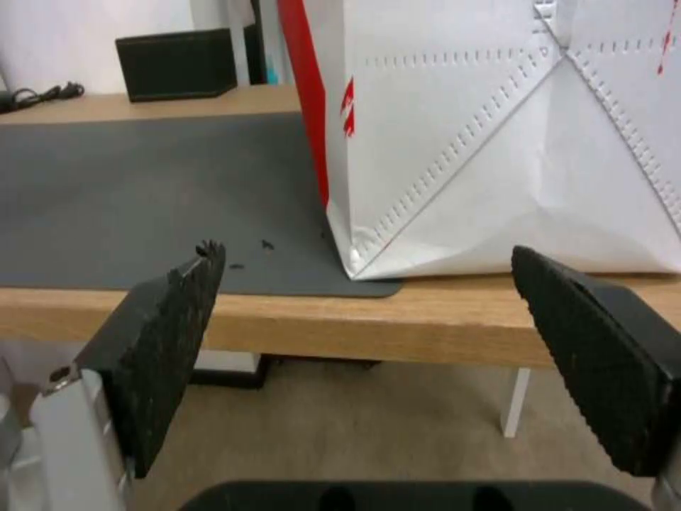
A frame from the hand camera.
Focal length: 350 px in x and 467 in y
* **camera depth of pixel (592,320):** 8.6 centimetres
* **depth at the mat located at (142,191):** 36.9 centimetres
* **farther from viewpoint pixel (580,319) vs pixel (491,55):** Pixel (491,55)
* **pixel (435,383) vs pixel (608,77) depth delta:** 99.2 centimetres
